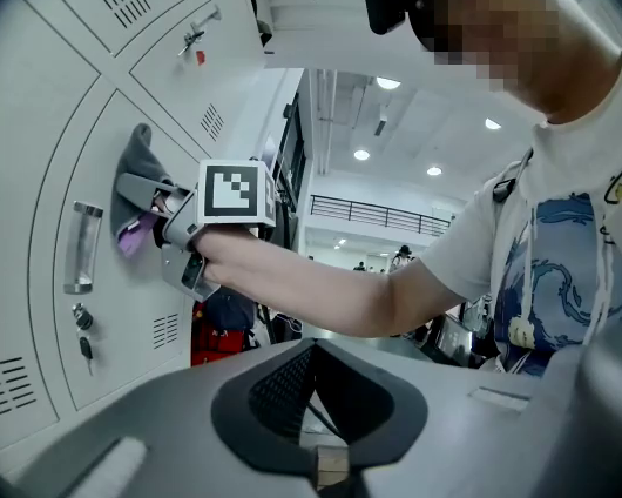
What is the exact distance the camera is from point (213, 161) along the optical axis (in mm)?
152

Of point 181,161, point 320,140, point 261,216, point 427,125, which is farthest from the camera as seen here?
point 320,140

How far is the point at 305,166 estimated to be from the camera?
555.6cm

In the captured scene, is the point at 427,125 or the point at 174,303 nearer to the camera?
the point at 174,303

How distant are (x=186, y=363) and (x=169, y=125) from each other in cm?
50.5

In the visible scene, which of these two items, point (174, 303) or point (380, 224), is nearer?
point (174, 303)

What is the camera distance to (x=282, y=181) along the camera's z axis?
11.834 ft

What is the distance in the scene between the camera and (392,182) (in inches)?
244.73

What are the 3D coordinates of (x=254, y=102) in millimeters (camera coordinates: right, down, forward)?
(-498, -1270, 1257)

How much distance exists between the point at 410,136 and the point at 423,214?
2976 millimetres

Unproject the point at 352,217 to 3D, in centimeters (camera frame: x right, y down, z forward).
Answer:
(147.2, -111.0, 612.8)

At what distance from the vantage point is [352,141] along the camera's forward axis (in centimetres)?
504.5

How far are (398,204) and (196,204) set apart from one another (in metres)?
6.989

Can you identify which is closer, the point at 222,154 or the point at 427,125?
the point at 222,154

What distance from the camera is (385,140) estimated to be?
15.162 feet

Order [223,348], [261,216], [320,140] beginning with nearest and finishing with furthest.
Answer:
[261,216] → [223,348] → [320,140]

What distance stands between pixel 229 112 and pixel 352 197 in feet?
20.453

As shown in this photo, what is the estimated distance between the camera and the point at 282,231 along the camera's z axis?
1281 millimetres

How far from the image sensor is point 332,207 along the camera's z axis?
6.180m

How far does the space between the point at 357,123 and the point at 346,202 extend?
2609 millimetres

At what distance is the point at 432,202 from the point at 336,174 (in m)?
3.915

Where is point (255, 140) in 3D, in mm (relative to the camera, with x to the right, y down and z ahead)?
(-519, -1010, 1469)

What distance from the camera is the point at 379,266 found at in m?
6.214
